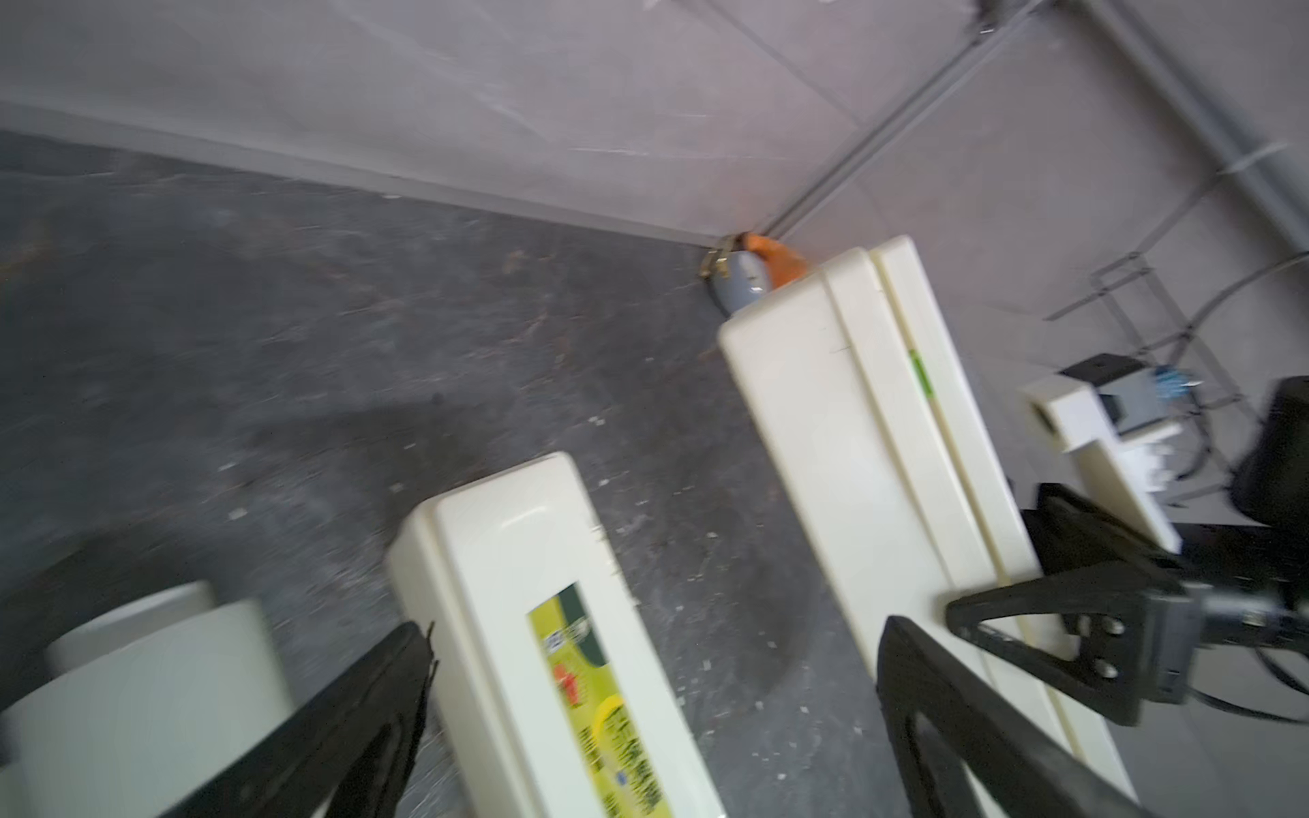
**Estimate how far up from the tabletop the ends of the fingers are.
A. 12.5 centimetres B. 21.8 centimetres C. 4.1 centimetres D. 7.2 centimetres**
B

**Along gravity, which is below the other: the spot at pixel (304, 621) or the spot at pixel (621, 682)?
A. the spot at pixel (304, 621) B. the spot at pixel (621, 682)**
A

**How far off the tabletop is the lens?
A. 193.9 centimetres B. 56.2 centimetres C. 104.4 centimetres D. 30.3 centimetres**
D

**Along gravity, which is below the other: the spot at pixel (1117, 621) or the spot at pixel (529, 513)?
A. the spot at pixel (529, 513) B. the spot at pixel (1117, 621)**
A

